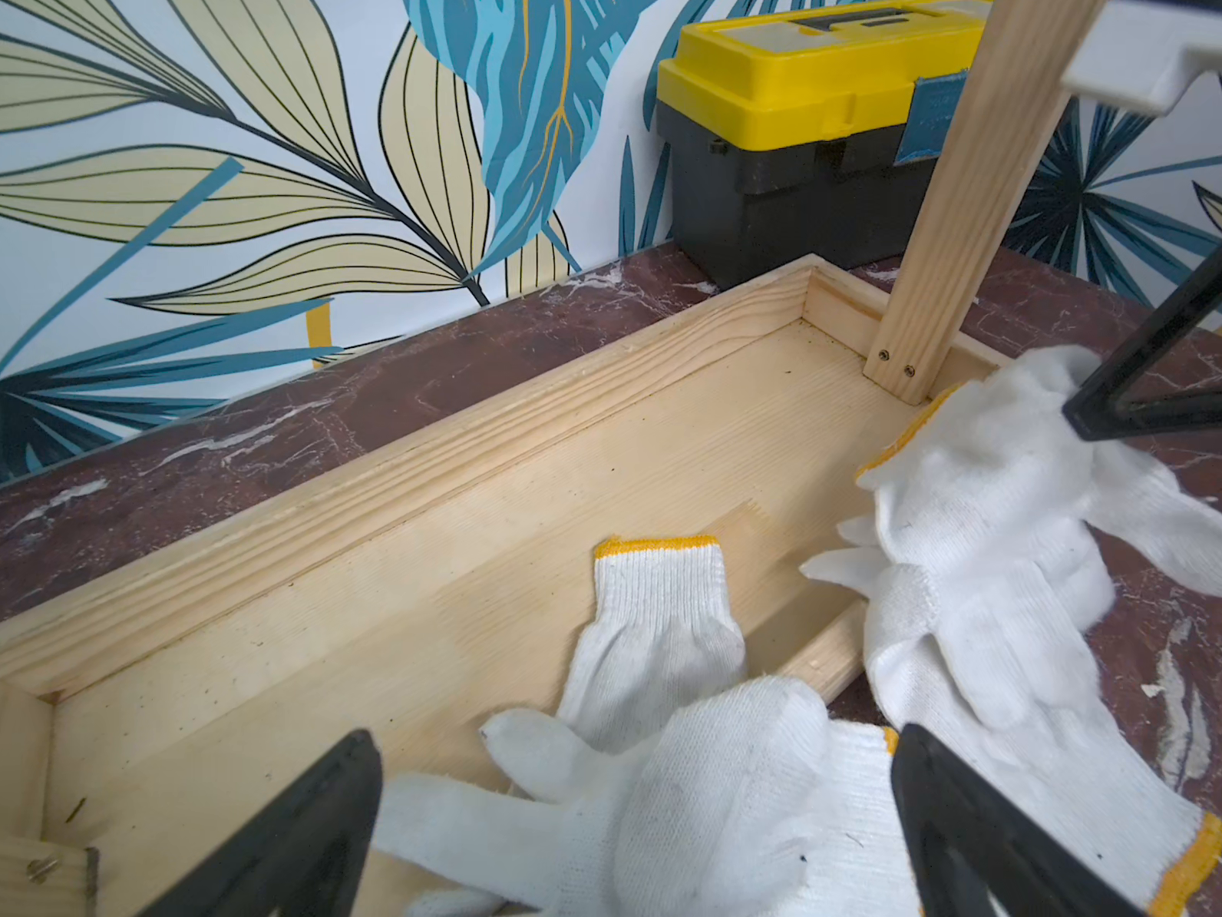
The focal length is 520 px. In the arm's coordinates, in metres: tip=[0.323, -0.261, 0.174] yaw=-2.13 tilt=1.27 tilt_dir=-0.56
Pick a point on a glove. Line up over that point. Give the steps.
Glove: pixel (678, 825)
Going straight down, the gripper lands at: (632, 856)
Offset right in the picture ≈ 0.015 m
Offset up in the picture ≈ 0.007 m
Picture right, in the arm's axes = (cos(yaw), sin(yaw)) = (cos(-2.13), sin(-2.13)) = (-0.531, -0.848)
Picture up, in the arm's axes = (-sin(yaw), cos(yaw)) = (0.848, -0.531)
Move = offset right × picture right + offset up × picture up = 0.015 × (-0.531, -0.848) + 0.007 × (0.848, -0.531) = (-0.002, -0.016) m
Target = tip + move = (0.323, -0.261) + (-0.002, -0.016) = (0.321, -0.277) m
Length of the move = √((-0.002)² + (-0.016)²) = 0.016 m
Lined up before the move (within 0.02 m)? 0.016 < 0.02, so yes
